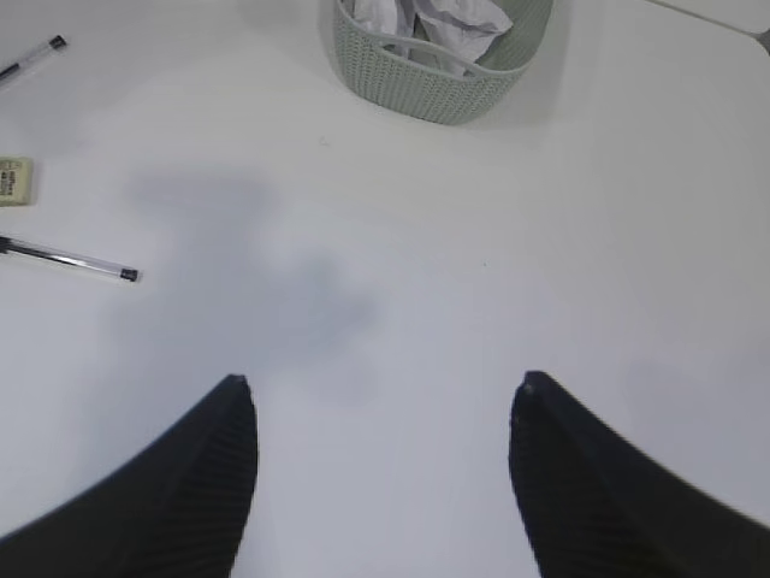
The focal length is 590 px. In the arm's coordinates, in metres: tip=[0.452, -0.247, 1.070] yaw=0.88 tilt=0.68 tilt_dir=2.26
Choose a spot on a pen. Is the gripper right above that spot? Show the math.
Pen: at (66, 258)
Going straight down, the gripper lands at: (311, 407)
Offset right in the picture ≈ -0.162 m
Offset up in the picture ≈ 0.101 m
Picture right, in the arm's axes = (cos(yaw), sin(yaw)) = (cos(0.88), sin(0.88)) = (0.637, 0.771)
Picture up, in the arm's axes = (-sin(yaw), cos(yaw)) = (-0.771, 0.637)
Move = offset right × picture right + offset up × picture up = -0.162 × (0.637, 0.771) + 0.101 × (-0.771, 0.637) = (-0.181, -0.061) m
Goal = tip + move = (0.452, -0.247) + (-0.181, -0.061) = (0.271, -0.308) m
Length of the move = √((-0.181)² + (-0.061)²) = 0.191 m
Lined up (within 0.02 m)? 0.191 ≥ 0.02, so no
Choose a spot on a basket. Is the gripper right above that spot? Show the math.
Basket: at (445, 90)
Going straight down, the gripper lands at: (311, 407)
Offset right in the picture ≈ 0.091 m
Offset up in the picture ≈ 0.219 m
Picture right, in the arm's axes = (cos(yaw), sin(yaw)) = (cos(0.88), sin(0.88)) = (0.637, 0.771)
Picture up, in the arm's axes = (-sin(yaw), cos(yaw)) = (-0.771, 0.637)
Move = offset right × picture right + offset up × picture up = 0.091 × (0.637, 0.771) + 0.219 × (-0.771, 0.637) = (-0.111, 0.210) m
Goal = tip + move = (0.452, -0.247) + (-0.111, 0.210) = (0.341, -0.037) m
Length of the move = √((-0.111)² + 0.210²) = 0.238 m
Lined up (within 0.02 m)? 0.238 ≥ 0.02, so no
